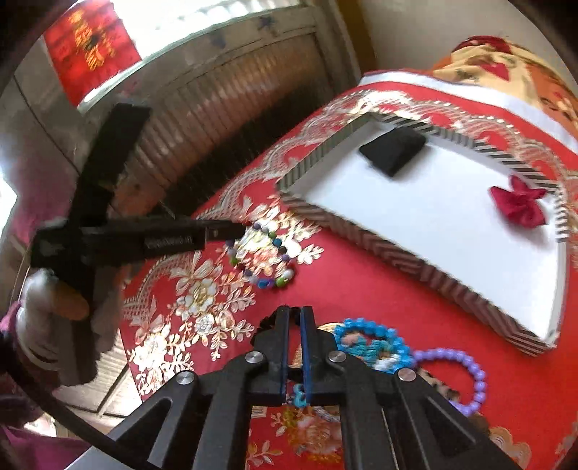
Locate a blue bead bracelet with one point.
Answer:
(372, 344)

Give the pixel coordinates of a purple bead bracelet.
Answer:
[466, 369]

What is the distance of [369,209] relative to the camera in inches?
9.12

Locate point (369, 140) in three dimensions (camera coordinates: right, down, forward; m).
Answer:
(0.124, -0.184, 0.302)

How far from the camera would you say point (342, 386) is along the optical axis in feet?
0.22

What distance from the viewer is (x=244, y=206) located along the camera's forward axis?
0.31m

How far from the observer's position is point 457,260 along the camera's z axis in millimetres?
166

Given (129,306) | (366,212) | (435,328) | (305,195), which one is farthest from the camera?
(129,306)

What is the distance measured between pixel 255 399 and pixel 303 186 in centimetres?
25.1

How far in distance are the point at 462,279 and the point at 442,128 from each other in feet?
0.72

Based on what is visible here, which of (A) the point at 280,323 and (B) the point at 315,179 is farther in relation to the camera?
(B) the point at 315,179

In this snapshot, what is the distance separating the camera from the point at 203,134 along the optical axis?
40.6cm

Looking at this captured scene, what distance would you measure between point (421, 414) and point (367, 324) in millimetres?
120

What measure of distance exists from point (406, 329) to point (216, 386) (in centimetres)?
15.1

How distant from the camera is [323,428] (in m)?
0.14

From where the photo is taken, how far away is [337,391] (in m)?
0.06

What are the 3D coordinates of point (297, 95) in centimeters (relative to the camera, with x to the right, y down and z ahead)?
(1.8, -44.6, 50.3)

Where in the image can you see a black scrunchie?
[266,323]

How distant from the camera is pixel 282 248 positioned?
0.796 ft

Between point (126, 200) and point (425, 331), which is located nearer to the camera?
point (425, 331)
